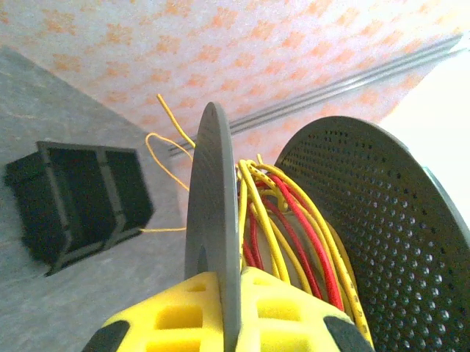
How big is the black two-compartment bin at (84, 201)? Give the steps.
True size ≈ 18.4 cm
Edge pixels: (64, 144), (96, 251)
Apparent size = √((96 − 64)² + (251 − 144)²) = 112 px
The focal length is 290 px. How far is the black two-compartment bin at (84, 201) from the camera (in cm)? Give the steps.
Depth = focal length × true size ÷ apparent size = 290 × 18.4 ÷ 112 = 47.6 cm
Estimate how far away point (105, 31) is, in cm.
51.4
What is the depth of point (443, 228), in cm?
9.0
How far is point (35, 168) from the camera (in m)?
0.390
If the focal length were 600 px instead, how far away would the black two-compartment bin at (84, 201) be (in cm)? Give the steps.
Depth = focal length × true size ÷ apparent size = 600 × 18.4 ÷ 112 = 98.6 cm
